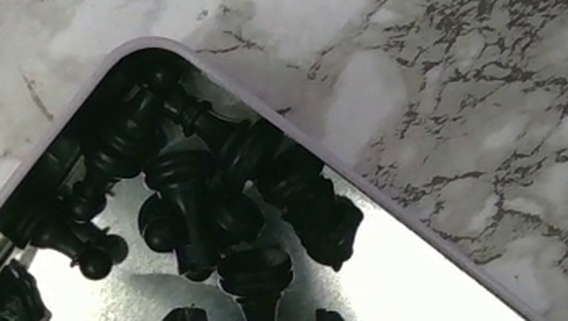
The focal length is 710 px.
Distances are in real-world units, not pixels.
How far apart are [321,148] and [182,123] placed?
3.4cm

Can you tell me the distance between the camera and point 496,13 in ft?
0.609

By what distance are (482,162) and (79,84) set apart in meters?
0.106

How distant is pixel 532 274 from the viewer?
0.192 meters

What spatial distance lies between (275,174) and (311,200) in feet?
0.035

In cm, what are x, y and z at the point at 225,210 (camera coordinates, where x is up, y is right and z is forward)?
(-1.2, -1.4, 16.7)

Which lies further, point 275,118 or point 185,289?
point 185,289

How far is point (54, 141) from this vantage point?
0.572 feet

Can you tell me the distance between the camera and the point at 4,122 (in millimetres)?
181

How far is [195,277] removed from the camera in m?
0.172

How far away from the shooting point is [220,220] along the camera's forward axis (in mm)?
167

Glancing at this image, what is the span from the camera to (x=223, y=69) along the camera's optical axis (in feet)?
0.598

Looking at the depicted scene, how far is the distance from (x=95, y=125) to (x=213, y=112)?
29mm

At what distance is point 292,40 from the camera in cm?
18.3

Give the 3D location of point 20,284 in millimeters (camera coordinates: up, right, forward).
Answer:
(-32, -68, 182)

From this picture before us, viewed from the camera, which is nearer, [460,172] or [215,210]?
[215,210]

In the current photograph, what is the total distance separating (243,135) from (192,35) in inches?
1.28

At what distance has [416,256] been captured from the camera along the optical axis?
189 millimetres

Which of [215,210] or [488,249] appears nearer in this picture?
[215,210]

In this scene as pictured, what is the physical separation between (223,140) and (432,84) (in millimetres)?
58

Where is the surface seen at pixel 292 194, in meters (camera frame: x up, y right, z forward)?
(-0.008, 0.002, 0.166)
